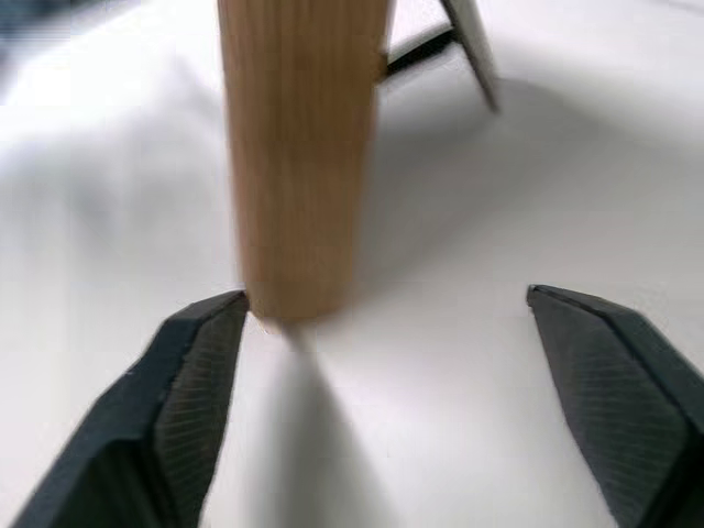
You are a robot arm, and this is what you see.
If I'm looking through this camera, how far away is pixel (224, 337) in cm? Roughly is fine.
The z-distance from the camera to pixel (224, 337) is 8cm.
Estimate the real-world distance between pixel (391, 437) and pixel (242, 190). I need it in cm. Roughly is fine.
The segment joining pixel (391, 437) and pixel (242, 190) has a length of 7cm.
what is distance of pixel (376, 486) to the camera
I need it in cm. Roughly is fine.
The camera sees pixel (376, 486) at a depth of 9cm.
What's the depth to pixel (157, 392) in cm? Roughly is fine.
Pixel (157, 392) is at a depth of 6cm.
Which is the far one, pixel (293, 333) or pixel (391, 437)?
Comparing pixel (391, 437) and pixel (293, 333), the more distant object is pixel (293, 333).
